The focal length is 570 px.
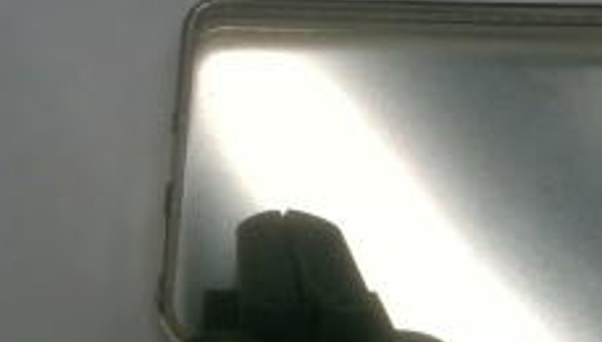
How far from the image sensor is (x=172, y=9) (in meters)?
0.144

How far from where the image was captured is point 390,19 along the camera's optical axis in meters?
0.146

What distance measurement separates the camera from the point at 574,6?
152 millimetres

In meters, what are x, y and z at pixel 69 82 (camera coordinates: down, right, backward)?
(-0.021, -0.055, -0.133)

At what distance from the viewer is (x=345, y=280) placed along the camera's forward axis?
0.255 ft

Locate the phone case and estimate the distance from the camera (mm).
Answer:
(463, 180), 132 mm

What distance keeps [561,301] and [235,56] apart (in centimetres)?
8.9

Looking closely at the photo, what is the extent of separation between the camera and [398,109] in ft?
0.450

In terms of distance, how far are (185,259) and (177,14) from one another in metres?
0.063

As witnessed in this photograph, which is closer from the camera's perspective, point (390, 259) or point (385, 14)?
point (390, 259)

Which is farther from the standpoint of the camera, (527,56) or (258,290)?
(527,56)

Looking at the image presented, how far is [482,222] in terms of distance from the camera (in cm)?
12.8

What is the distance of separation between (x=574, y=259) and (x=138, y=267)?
0.092 meters

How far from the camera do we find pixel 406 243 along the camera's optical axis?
12.4cm

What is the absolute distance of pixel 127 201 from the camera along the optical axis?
122 millimetres

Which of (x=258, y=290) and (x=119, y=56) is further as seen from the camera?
(x=119, y=56)

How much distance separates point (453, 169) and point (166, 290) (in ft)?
0.224

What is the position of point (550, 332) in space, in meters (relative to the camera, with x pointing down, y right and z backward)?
(0.033, 0.050, -0.120)
